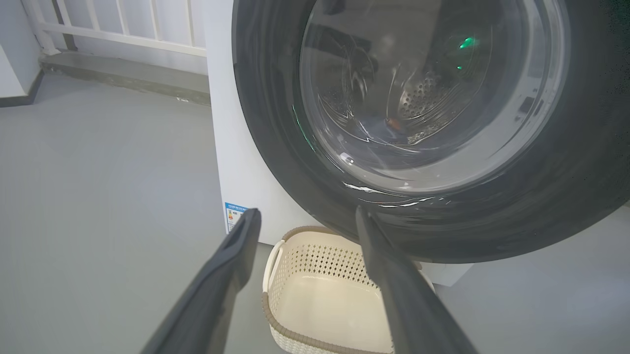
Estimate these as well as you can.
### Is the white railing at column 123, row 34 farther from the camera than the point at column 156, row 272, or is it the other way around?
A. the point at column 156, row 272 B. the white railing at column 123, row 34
B. the white railing at column 123, row 34

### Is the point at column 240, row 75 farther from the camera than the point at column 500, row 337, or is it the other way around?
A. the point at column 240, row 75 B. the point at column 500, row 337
B. the point at column 500, row 337

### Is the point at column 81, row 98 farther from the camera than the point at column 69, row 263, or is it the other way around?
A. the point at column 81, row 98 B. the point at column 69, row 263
A. the point at column 81, row 98

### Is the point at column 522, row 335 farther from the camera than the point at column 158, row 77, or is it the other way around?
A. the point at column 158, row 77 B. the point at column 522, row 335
A. the point at column 158, row 77

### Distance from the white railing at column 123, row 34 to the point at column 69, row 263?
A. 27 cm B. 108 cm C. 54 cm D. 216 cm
B. 108 cm

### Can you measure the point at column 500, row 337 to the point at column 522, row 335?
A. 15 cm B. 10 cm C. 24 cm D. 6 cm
D. 6 cm

